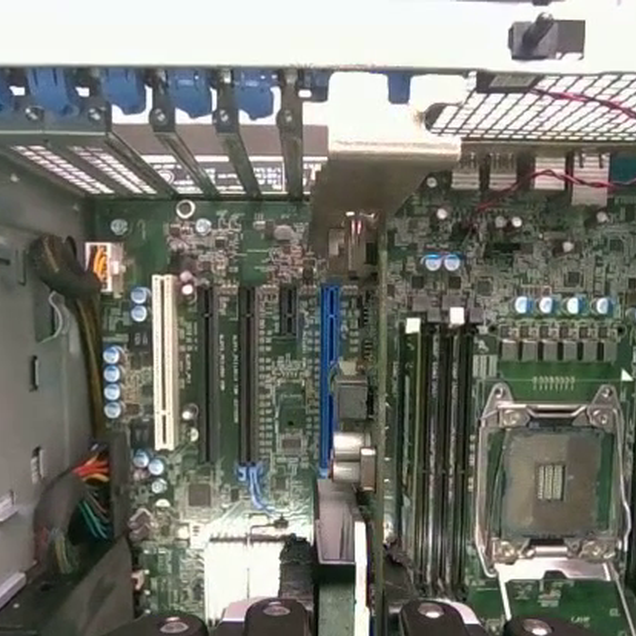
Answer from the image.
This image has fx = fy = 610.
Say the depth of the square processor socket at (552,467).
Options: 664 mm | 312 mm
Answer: 312 mm
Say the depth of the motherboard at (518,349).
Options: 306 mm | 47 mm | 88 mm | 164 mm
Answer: 306 mm
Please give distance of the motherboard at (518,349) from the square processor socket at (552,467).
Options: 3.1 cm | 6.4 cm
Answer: 6.4 cm
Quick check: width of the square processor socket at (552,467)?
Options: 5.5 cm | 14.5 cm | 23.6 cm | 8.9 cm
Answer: 5.5 cm
